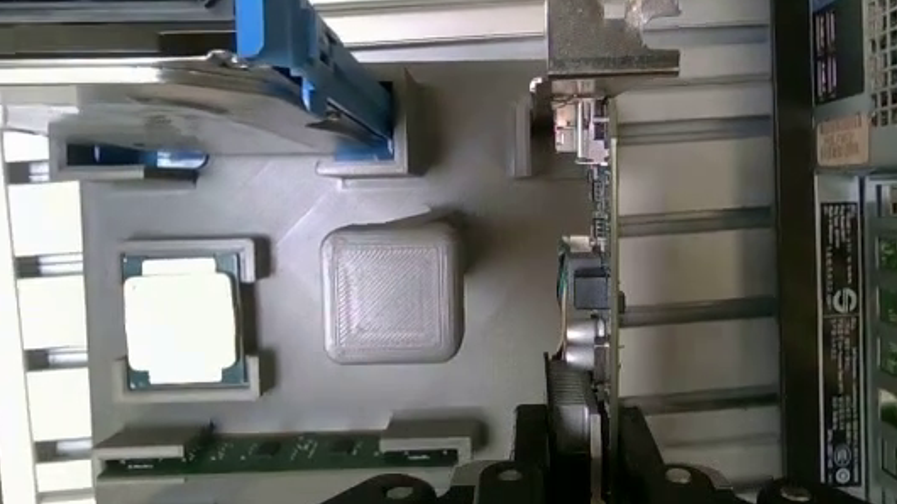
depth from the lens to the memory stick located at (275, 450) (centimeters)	26.3
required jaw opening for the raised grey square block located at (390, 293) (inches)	1.1
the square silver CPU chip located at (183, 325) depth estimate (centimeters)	25.8
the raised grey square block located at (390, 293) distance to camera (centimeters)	13.8
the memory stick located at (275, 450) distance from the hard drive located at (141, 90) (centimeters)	17.3
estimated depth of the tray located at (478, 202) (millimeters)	279
